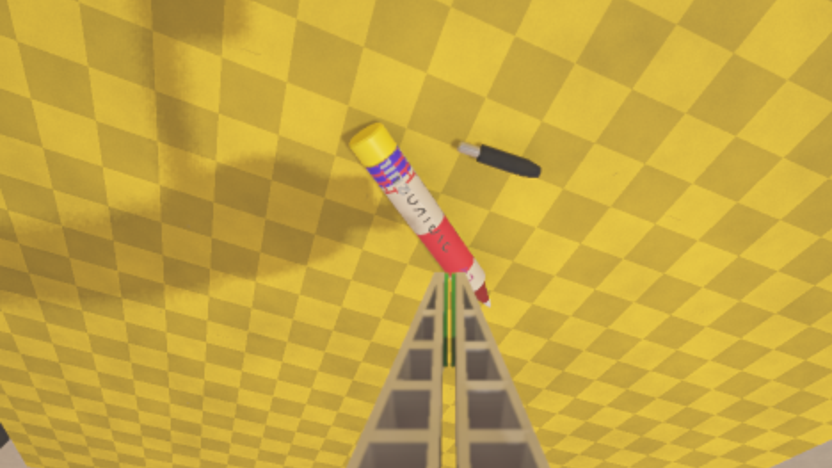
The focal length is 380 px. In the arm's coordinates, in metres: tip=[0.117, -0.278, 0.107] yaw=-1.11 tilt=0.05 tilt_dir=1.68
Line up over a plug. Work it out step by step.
Plug: pixel (500, 159)
Where the gripper would land: (459, 161)
Offset right in the image ≈ 0.019 m
Offset up in the image ≈ 0.007 m
Image right, in the arm's axes = (cos(yaw), sin(yaw)) = (cos(-1.11), sin(-1.11)) = (0.445, -0.896)
Image up, in the arm's axes = (-sin(yaw), cos(yaw)) = (0.896, 0.445)
Move = offset right × image right + offset up × image up = 0.019 × (0.445, -0.896) + 0.007 × (0.896, 0.445) = (0.015, -0.014) m
Goal = tip + move = (0.117, -0.278) + (0.015, -0.014) = (0.132, -0.292) m
Length of the move = √(0.015² + (-0.014)²) = 0.021 m
Lined up before moving (within 0.02 m)? 0.021 ≥ 0.02, so no
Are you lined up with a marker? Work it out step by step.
Marker: pixel (416, 205)
Where the gripper would land: (459, 161)
Offset right in the image ≈ -0.020 m
Offset up in the image ≈ -0.016 m
Image right, in the arm's axes = (cos(yaw), sin(yaw)) = (cos(-1.11), sin(-1.11)) = (0.445, -0.896)
Image up, in the arm's axes = (-sin(yaw), cos(yaw)) = (0.896, 0.445)
Move = offset right × image right + offset up × image up = -0.020 × (0.445, -0.896) + (-0.016) × (0.896, 0.445) = (-0.023, 0.011) m
Goal = tip + move = (0.117, -0.278) + (-0.023, 0.011) = (0.094, -0.267) m
Length of the move = √((-0.023)² + 0.011²) = 0.025 m
Lined up (within 0.02 m)? 0.025 ≥ 0.02, so no
